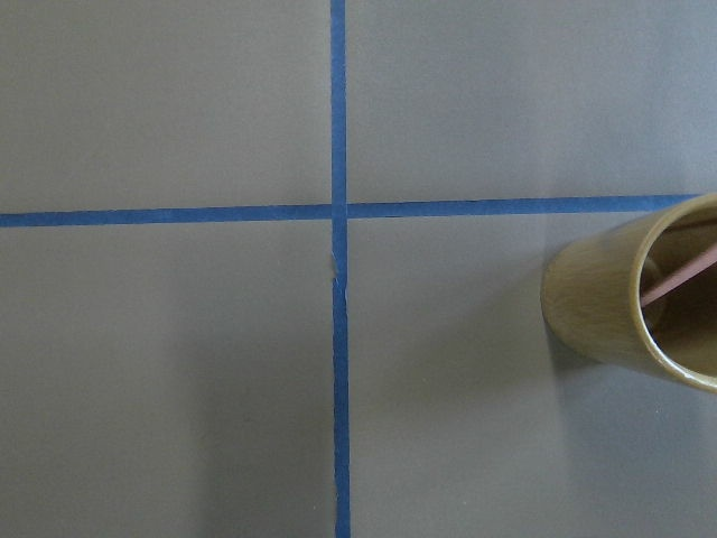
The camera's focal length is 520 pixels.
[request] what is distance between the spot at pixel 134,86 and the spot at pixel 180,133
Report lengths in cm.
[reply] 4.8
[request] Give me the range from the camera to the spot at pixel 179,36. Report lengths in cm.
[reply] 36.3
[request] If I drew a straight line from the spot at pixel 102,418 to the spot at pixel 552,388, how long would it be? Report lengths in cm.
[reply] 30.3
